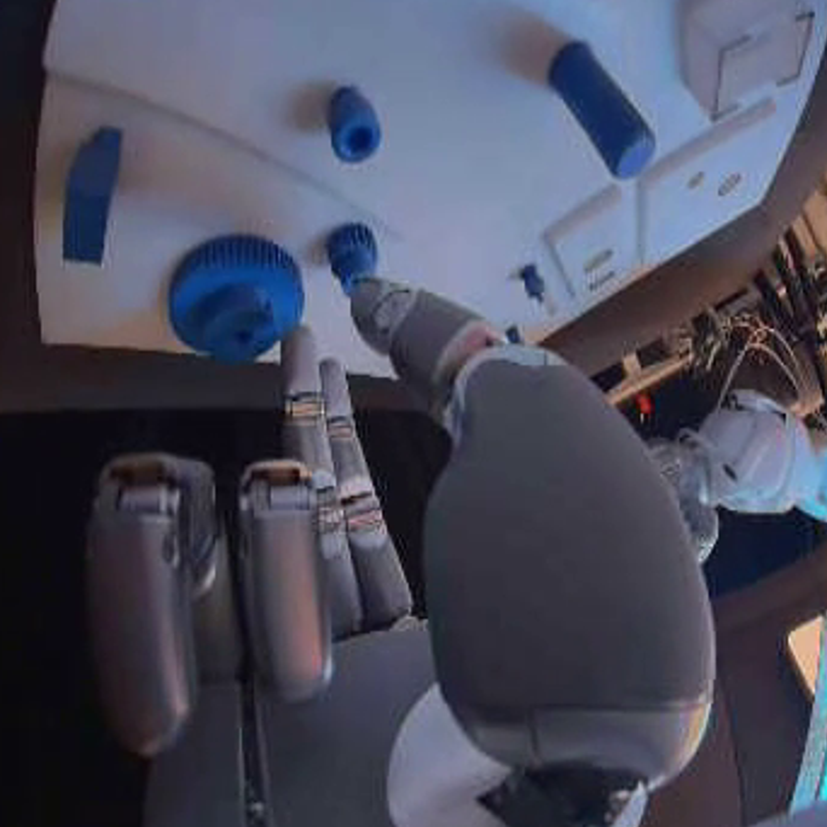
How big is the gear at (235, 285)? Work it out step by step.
Physical span ≈ 4.7 cm
Edge pixels: (235, 235), (235, 361)
Span in pixels = 361 − 235 = 126 px
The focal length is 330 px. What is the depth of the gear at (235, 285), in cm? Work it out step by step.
Depth = focal length × physical span / span in pixels = 330 × 4.7 / 126 = 12.3 cm
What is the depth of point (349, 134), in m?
0.070
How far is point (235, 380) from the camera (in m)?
0.214
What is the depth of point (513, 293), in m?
0.235
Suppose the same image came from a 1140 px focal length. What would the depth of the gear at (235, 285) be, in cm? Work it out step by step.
Depth = focal length × physical span / span in pixels = 1140 × 4.7 / 126 = 42.5 cm
